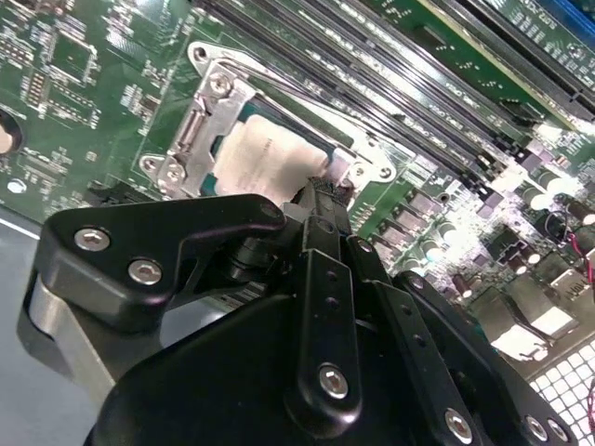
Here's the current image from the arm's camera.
Prompt: What distance is the cpu cover located at (212, 104) from the camera at, in cm? Round it. Write numbers in words.
Response: fifteen centimetres

Prompt: Less than 7 centimetres from the camera: is that where pixel (379, 98) is? Return a boolean.
Response: false

Prompt: Pixel (380, 43) and pixel (303, 289): which one is nearer to the camera?
Response: pixel (303, 289)

